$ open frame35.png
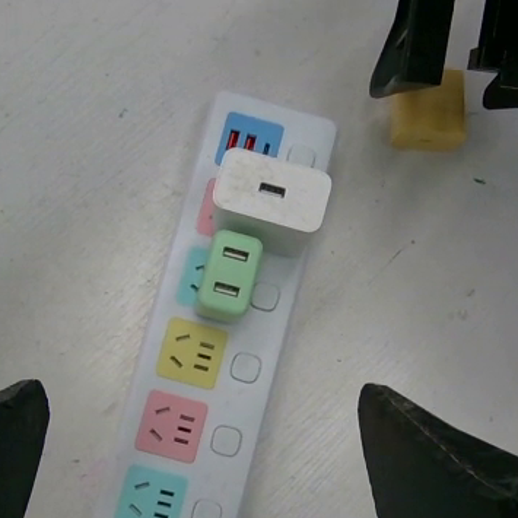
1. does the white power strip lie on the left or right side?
Left
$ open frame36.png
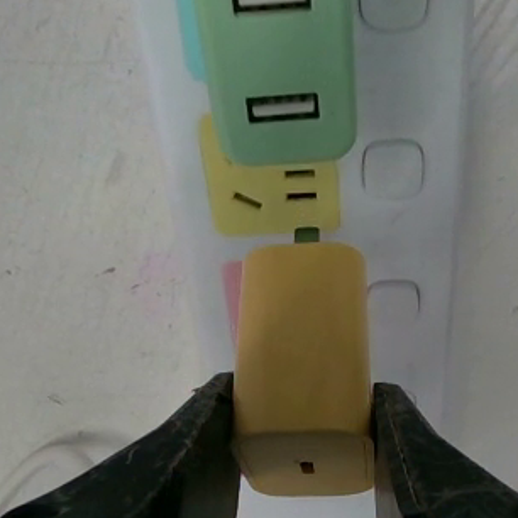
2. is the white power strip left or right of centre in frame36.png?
Right
